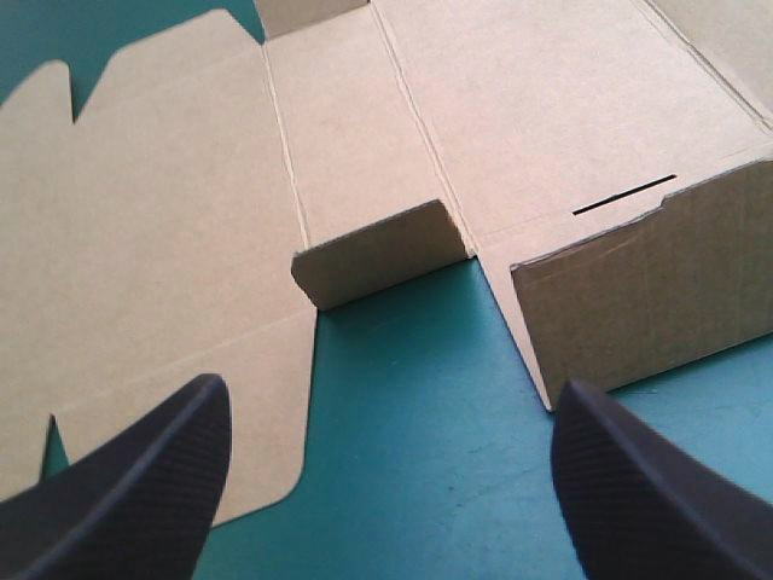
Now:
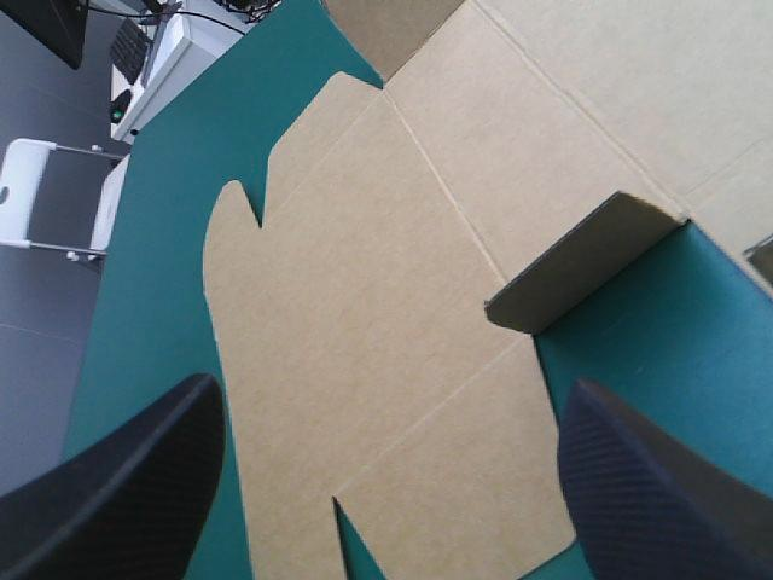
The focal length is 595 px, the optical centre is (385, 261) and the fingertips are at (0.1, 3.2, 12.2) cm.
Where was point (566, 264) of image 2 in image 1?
[373, 248]
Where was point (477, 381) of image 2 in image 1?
[251, 338]
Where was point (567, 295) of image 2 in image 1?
[361, 281]
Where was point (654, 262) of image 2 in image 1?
[438, 281]
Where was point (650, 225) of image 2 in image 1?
[447, 245]
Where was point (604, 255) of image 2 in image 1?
[405, 256]
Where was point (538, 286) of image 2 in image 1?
[344, 259]
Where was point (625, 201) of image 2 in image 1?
[438, 210]
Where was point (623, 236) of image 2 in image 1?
[425, 244]
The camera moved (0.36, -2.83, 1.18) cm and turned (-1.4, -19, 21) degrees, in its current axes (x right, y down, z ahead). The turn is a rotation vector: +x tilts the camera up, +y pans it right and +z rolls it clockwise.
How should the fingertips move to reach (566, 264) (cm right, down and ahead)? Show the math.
Same point in image 1: (373, 248)
Lens distortion: small
Without the rotation = (373, 248) rotated by (1.4, 19, -21) degrees = (565, 201)
Disparity in y = 201 - 264 = -63 px
Pixels from centre = 201 - 261 = -60 px
Depth = (focal length * move down - pixels from centre * move ahead) / disparity = (595 * (-2.83) - (-60) * 1.18) / (-63) = (-1683.85 - (-70.8)) / (-63) = -1613.05 / (-63) = 25.6 cm
Right of the camera = (x - centre x) * depth / focal length = (566 - 385) * 25.6 / 595 = 7.8 cm
Down from the camera = (y - centre y) * depth / focal length = (264 - 261) * 25.6 / 595 = 0.1 cm
From the fingertips = (right, down, depth) - fingertips = (7.8, 0.1, 25.6) - (0.1, 3.2, 12.2) = (7.7, -3.1, 13.4) cm
If I closed now, would that point be between the fingertips? no
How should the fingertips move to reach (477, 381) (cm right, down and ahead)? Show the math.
Same point in image 1: (251, 338)
Lens distortion: small
Without the rotation = (251, 338) rotated by (1.4, 19, -21) degrees = (480, 329)
Disparity in y = 329 - 381 = -52 px
Pixels from centre = 329 - 261 = 68 px
Depth = (focal length * move down - pixels from centre * move ahead) / disparity = (595 * (-2.83) - 68 * 1.18) / (-52) = (-1683.85 - 80.24) / (-52) = -1764.09 / (-52) = 33.9 cm
Right of the camera = (x - centre x) * depth / focal length = (477 - 385) * 33.9 / 595 = 5.2 cm
Down from the camera = (y - centre y) * depth / focal length = (381 - 261) * 33.9 / 595 = 6.8 cm
From the fingertips = (right, down, depth) - fingertips = (5.2, 6.8, 33.9) - (0.1, 3.2, 12.2) = (5.1, 3.6, 21.7) cm
If I closed now, would that point be between the fingertips? no
